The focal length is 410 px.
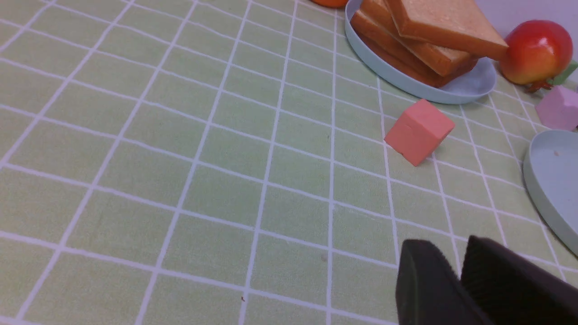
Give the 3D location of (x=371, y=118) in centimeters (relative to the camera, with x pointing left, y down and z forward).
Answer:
(-7.1, -4.3, 36.0)

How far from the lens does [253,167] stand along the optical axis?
276mm

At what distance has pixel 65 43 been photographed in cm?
29.6

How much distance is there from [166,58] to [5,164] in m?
0.14

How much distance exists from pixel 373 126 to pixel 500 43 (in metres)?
0.15

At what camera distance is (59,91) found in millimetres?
264

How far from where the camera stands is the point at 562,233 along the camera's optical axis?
1.072 ft

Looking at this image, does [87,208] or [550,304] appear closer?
[550,304]

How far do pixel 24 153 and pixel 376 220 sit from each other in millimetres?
219

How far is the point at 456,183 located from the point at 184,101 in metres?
0.23

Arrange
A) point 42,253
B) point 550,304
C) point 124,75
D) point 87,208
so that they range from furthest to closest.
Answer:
1. point 124,75
2. point 87,208
3. point 42,253
4. point 550,304

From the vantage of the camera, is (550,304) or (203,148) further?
(203,148)

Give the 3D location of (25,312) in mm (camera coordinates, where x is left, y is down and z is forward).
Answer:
(115, 63, 178)

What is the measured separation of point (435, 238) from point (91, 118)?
0.801 ft

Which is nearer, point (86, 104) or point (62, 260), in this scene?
point (62, 260)

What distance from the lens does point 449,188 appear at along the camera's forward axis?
1.086 feet

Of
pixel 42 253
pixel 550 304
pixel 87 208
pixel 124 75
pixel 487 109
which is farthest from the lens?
pixel 487 109

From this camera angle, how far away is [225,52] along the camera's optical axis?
1.159 feet

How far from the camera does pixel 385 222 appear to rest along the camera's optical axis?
28.3 cm

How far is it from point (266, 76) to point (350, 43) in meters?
0.12

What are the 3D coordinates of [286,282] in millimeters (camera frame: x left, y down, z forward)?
(3, 64, 228)

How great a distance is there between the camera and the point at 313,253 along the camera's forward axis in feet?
0.81

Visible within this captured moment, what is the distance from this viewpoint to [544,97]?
473 mm
